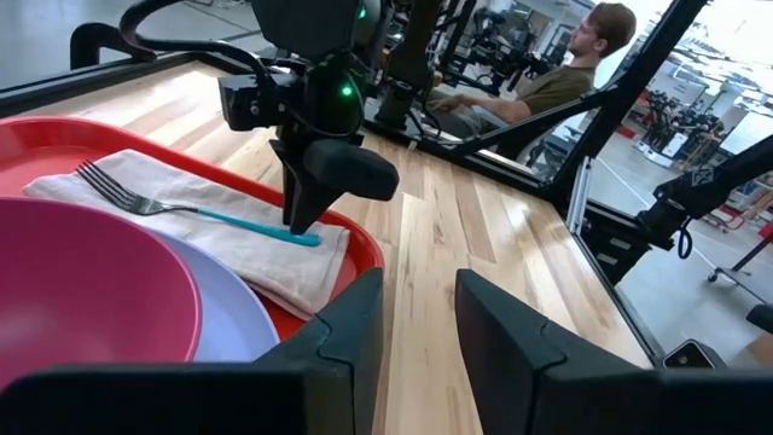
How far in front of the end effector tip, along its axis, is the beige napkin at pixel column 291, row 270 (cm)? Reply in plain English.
About 19.4 centimetres, forward only.
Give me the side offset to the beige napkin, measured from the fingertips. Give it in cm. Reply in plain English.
Roughly 9.1 centimetres left for the beige napkin.
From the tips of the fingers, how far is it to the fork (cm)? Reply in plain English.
I estimate 32.1 centimetres.
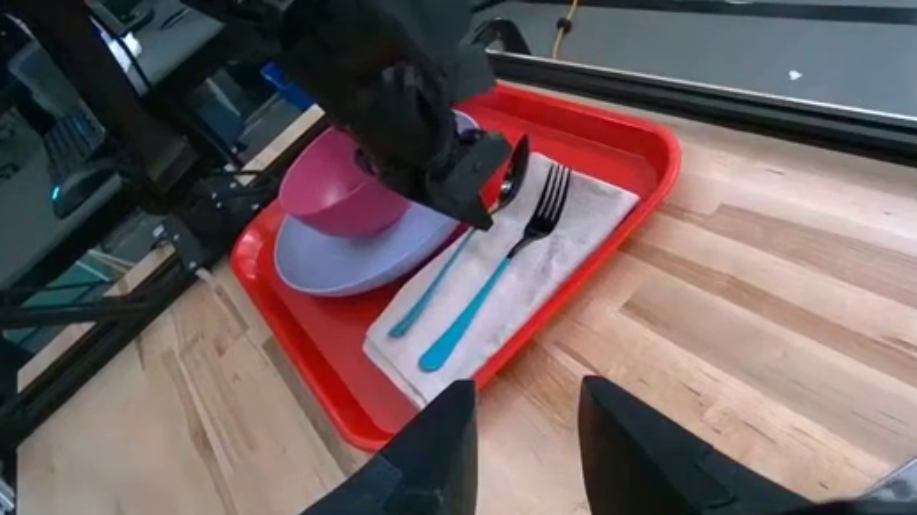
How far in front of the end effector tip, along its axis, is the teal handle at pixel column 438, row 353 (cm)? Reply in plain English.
About 30.8 centimetres, forward only.
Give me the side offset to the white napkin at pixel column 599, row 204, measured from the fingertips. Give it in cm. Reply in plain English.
Roughly 9.0 centimetres right for the white napkin.
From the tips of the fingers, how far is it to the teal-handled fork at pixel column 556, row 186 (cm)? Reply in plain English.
I estimate 40.1 centimetres.
